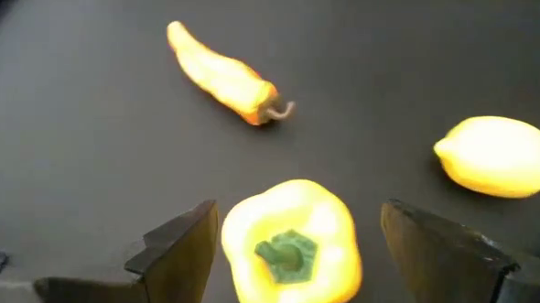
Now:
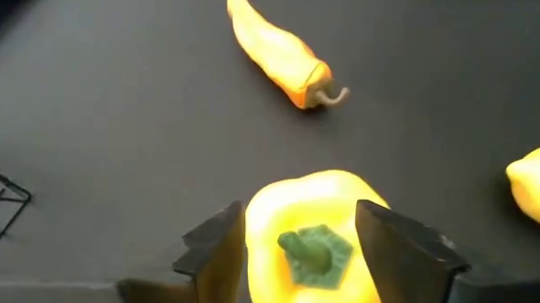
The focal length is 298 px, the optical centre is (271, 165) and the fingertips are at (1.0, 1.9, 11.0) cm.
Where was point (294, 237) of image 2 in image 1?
[267, 245]
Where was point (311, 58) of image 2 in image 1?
[257, 79]
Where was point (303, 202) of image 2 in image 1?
[271, 213]
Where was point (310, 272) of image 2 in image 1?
[286, 271]
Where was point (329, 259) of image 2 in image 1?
[300, 257]
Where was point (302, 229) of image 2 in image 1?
[273, 236]
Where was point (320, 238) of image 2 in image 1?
[289, 241]
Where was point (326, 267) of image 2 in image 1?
[299, 264]
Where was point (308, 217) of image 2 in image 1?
[277, 225]
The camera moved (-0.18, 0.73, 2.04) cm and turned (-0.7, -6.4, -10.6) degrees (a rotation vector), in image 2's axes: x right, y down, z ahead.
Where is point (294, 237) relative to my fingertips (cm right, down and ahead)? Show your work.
In image 1: (267, 245)
Lens distortion: small
With the camera's turn undone = (267, 245) rotated by (0.7, 6.4, 10.6) degrees = (286, 242)
Disparity in x = 286 - 294 = -8 px, too small to triangulate
Estimated depth ≈ 11.4 cm
Right of the camera = (x - centre x) × depth / focal length = (294 - 271) × 11.4 / 298 = 0.9 cm
Down from the camera = (y - centre y) × depth / focal length = (237 - 165) × 11.4 / 298 = 2.8 cm
Offset = (right, down, depth) - fingertips = (0.9, 2.8, 11.4) - (1.0, 1.9, 11.0) = (-0.1, 0.9, 0.4) cm
Would the fingertips close on that exact spot? yes
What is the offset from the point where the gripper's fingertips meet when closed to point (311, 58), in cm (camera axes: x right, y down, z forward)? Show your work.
In image 1: (257, 79)
Lens distortion: small
With the camera's turn undone = (257, 79) rotated by (0.7, 6.4, 10.6) degrees = (307, 77)
Disparity in y = 77 - 58 = 19 px
Pixels from centre = 77 - 165 = -88 px
Depth = (focal length × move down - pixels from centre × move ahead) / disparity = (298 × 0.73 - (-88) × 2.04) / 19 = (217.54 - (-179.52)) / 19 = 397.06 / 19 = 20.9 cm
Right of the camera = (x - centre x) × depth / focal length = (311 - 271) × 20.9 / 298 = 2.8 cm
Down from the camera = (y - centre y) × depth / focal length = (58 - 165) × 20.9 / 298 = -7.5 cm
Offset = (right, down, depth) - fingertips = (2.8, -7.5, 20.9) - (1.0, 1.9, 11.0) = (1.8, -9.4, 9.9) cm
Would the fingertips close on that exact spot? no
